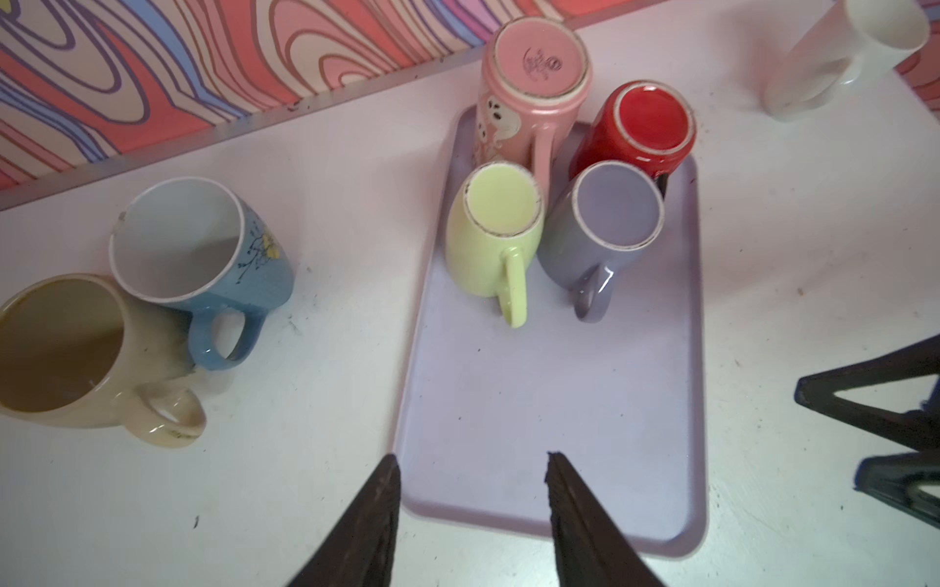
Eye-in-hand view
If horizontal pixel positions are counted from the image's right edge, is the grey-purple mug at [605, 216]'s value smaller or larger than the gripper's?
Answer: Smaller.
From the camera's perspective, if the gripper moves sideways to knock the grey-purple mug at [605, 216] aside, is the gripper side closest to the grey-purple mug at [605, 216] its left or right?
Answer: Right.
